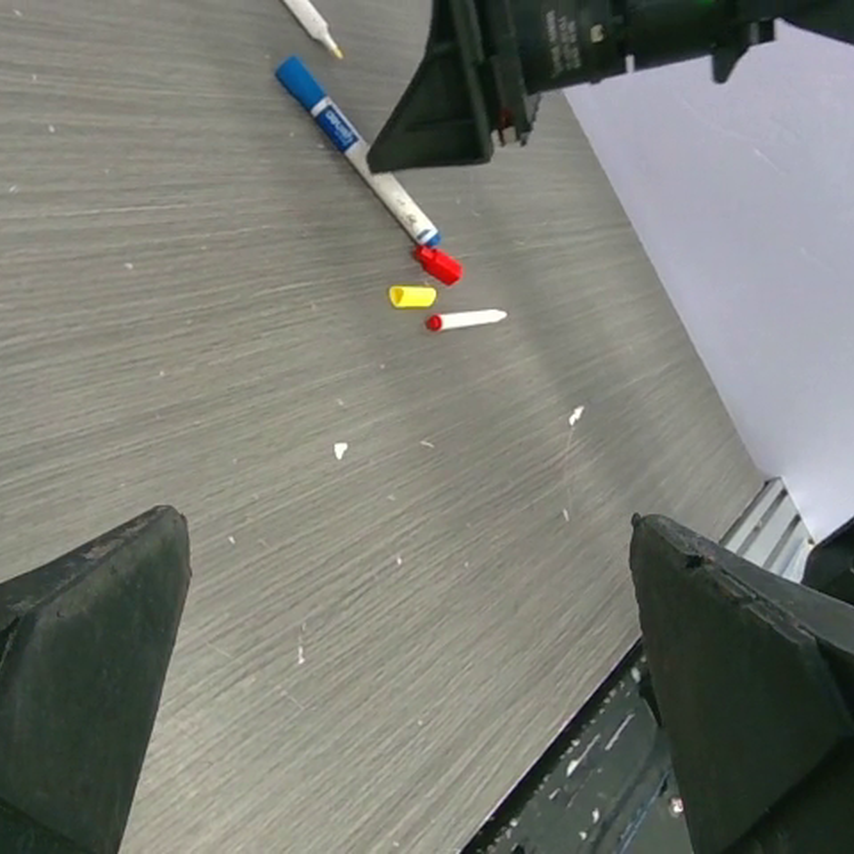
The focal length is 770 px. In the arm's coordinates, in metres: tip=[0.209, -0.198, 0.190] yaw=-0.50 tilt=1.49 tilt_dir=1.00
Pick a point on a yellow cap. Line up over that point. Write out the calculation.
Yellow cap: at (406, 294)
Going straight down, the gripper lands at: (68, 699)
Offset right in the picture ≈ 0.132 m
Offset up in the picture ≈ 0.257 m
Picture right, in the arm's axes = (cos(yaw), sin(yaw)) = (cos(-0.50), sin(-0.50)) = (0.878, -0.479)
Picture up, in the arm's axes = (-sin(yaw), cos(yaw)) = (0.479, 0.878)
Move = offset right × picture right + offset up × picture up = 0.132 × (0.878, -0.479) + 0.257 × (0.479, 0.878) = (0.239, 0.162) m
New position = tip + move = (0.209, -0.198) + (0.239, 0.162) = (0.448, -0.036) m
Length of the move = √(0.239² + 0.162²) = 0.289 m
Lined up before moving (within 0.02 m)? 0.289 ≥ 0.02, so no
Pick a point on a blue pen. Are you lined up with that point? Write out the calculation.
Blue pen: at (296, 79)
Going straight down, the gripper lands at: (68, 699)
Offset right in the picture ≈ 0.035 m
Offset up in the picture ≈ 0.366 m
Picture right, in the arm's axes = (cos(yaw), sin(yaw)) = (cos(-0.50), sin(-0.50)) = (0.878, -0.479)
Picture up, in the arm's axes = (-sin(yaw), cos(yaw)) = (0.479, 0.878)
Move = offset right × picture right + offset up × picture up = 0.035 × (0.878, -0.479) + 0.366 × (0.479, 0.878) = (0.206, 0.305) m
New position = tip + move = (0.209, -0.198) + (0.206, 0.305) = (0.415, 0.107) m
Length of the move = √(0.206² + 0.305²) = 0.368 m
Lined up (within 0.02 m)? 0.368 ≥ 0.02, so no
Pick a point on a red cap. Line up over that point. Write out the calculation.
Red cap: at (443, 267)
Going straight down, the gripper lands at: (68, 699)
Offset right in the picture ≈ 0.160 m
Offset up in the picture ≈ 0.296 m
Picture right, in the arm's axes = (cos(yaw), sin(yaw)) = (cos(-0.50), sin(-0.50)) = (0.878, -0.479)
Picture up, in the arm's axes = (-sin(yaw), cos(yaw)) = (0.479, 0.878)
Move = offset right × picture right + offset up × picture up = 0.160 × (0.878, -0.479) + 0.296 × (0.479, 0.878) = (0.282, 0.183) m
New position = tip + move = (0.209, -0.198) + (0.282, 0.183) = (0.491, -0.015) m
Length of the move = √(0.282² + 0.183²) = 0.336 m
Lined up before moving (within 0.02 m)? 0.336 ≥ 0.02, so no
